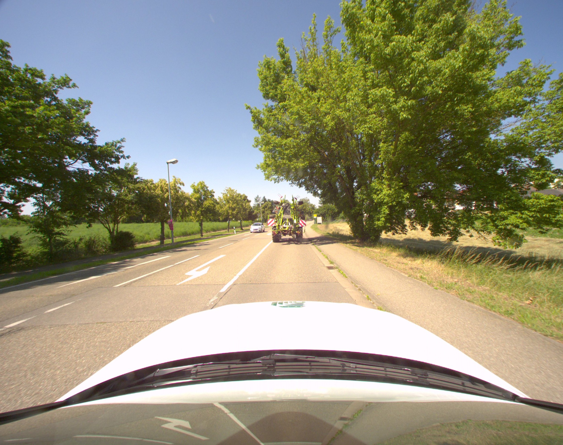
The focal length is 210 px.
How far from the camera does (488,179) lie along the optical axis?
9039 millimetres

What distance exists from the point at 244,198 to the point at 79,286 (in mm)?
46693

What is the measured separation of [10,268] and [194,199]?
68.7ft

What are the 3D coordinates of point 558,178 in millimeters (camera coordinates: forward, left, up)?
(7631, -9903, 1542)

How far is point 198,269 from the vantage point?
6932mm

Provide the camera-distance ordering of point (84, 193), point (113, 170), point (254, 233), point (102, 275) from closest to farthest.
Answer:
point (102, 275)
point (84, 193)
point (113, 170)
point (254, 233)

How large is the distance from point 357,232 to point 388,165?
7.22 meters

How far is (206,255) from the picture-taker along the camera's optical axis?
399 inches

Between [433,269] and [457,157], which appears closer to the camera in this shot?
[433,269]

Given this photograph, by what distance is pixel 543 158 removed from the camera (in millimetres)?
8035

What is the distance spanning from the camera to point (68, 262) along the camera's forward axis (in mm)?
11863

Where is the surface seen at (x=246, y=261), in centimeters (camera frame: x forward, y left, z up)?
(843, 155, -157)

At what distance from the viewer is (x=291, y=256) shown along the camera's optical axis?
9289mm

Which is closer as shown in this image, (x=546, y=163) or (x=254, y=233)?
(x=546, y=163)

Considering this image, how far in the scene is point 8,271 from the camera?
32.0 feet

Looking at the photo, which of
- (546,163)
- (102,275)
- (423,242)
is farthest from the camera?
(423,242)

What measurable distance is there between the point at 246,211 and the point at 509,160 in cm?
3827

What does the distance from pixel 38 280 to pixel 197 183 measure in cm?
2718

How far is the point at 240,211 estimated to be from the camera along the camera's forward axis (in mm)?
44291

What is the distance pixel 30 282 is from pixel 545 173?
17334 millimetres

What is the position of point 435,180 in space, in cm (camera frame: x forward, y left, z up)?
(782, -558, 149)

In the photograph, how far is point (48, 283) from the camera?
19.2 feet

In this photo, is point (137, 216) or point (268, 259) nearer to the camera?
point (268, 259)
